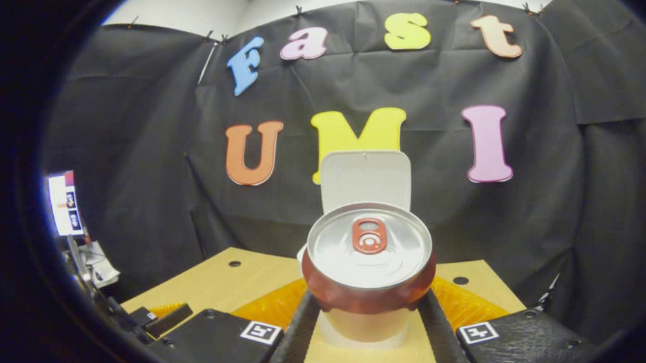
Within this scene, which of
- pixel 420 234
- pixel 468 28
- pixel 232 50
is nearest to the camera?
pixel 420 234

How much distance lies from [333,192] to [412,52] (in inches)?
27.39

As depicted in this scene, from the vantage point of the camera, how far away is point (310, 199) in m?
0.834

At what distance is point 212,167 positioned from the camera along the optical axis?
977 millimetres

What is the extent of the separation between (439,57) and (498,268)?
3.175 feet

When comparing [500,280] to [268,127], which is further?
[268,127]

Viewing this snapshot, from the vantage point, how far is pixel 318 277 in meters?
0.089

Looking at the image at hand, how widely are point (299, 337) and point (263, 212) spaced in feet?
2.877

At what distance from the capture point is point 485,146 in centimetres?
56.6

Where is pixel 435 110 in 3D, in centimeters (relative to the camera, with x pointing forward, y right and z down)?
(64.7, 37.3, -28.3)

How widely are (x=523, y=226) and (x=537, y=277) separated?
0.300 meters

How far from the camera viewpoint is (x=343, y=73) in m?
0.765

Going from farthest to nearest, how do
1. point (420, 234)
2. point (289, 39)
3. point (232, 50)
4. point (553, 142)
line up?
point (232, 50) > point (289, 39) > point (553, 142) > point (420, 234)

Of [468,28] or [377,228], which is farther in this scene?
[468,28]

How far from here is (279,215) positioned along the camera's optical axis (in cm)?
88.6

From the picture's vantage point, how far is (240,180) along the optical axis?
0.938 m

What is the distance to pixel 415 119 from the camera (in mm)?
676

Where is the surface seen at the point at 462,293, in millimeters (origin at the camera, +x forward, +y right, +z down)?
(88, 72, 72)

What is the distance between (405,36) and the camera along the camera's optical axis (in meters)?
0.661

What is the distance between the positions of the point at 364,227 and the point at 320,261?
0.027 m

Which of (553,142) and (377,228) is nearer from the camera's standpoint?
(377,228)

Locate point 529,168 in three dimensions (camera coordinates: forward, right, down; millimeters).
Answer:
(506, 694, -53)

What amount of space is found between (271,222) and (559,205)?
3.794ft
